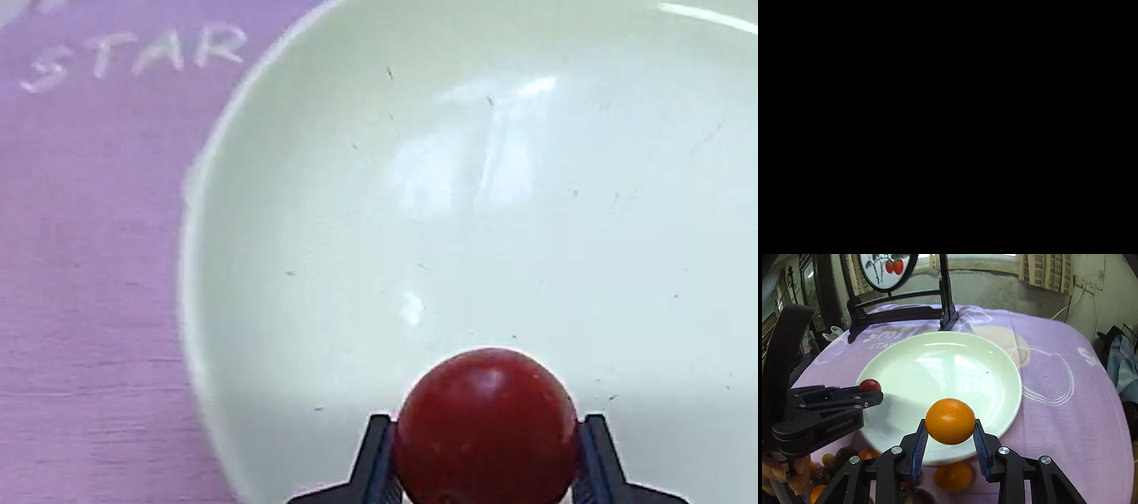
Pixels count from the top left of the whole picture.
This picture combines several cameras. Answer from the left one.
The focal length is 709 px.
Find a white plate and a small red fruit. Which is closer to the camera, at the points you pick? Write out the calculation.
White plate: at (725, 152), depth ≈ 21.4 cm
Small red fruit: at (485, 456), depth ≈ 11.2 cm
Compare the depths: 11.2 < 21.4
Answer: small red fruit
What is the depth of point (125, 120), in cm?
20.7
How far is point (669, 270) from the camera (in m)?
0.188
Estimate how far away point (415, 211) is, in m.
0.192
